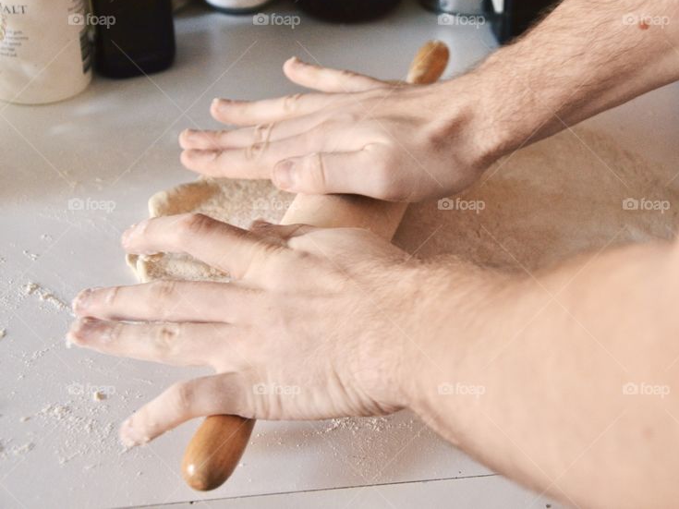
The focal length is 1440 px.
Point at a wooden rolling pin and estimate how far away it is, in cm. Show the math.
Position in the image: (311, 212)
Edges: (193, 485), (441, 42)
Span in pixels = √((441 − 193)² + (485 − 42)²) = 508 px
Actual span ≈ 28.4 cm
Depth = focal length × actual span / span in pixels = 1440 × 28.4 / 508 = 80.5 cm
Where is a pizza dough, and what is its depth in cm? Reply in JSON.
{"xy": [488, 214], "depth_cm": 86.2}
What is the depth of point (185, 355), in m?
0.719
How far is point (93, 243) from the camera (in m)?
0.835
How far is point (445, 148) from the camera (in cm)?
82.6
